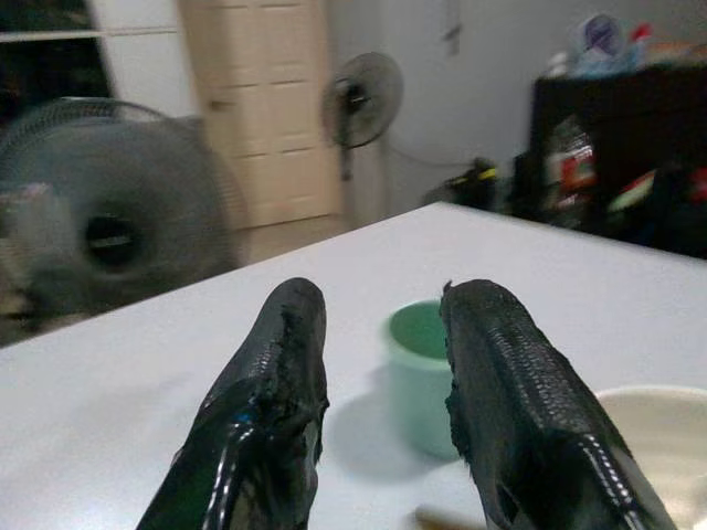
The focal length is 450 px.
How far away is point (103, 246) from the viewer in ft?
2.82

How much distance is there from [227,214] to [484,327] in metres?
0.98

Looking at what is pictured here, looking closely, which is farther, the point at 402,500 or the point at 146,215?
the point at 146,215

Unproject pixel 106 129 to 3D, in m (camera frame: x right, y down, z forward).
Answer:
(-0.463, -0.246, 0.844)

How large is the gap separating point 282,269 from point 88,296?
47.0 centimetres

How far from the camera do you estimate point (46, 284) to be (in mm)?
868

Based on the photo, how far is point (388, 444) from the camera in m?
0.32

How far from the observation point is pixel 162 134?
89.5cm

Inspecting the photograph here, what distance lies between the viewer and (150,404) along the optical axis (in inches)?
15.34

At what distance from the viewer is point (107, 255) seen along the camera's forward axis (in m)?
0.86

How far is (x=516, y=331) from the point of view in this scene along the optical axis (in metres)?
0.07

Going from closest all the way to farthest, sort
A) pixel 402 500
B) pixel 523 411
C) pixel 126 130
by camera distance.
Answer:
1. pixel 523 411
2. pixel 402 500
3. pixel 126 130

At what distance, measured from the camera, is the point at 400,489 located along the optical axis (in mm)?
282

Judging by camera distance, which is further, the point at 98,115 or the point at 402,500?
the point at 98,115

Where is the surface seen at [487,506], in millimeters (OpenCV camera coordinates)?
(21, 39, 71)

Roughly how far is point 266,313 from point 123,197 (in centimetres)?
89.8

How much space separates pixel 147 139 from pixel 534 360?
0.95 meters

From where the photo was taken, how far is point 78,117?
0.83 meters

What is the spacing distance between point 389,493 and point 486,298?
0.24 m

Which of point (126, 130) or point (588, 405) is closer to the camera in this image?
point (588, 405)

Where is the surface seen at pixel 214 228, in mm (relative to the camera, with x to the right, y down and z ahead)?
(-295, -69, 962)

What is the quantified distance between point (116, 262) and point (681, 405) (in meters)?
0.89

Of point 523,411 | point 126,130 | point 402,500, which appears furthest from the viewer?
point 126,130
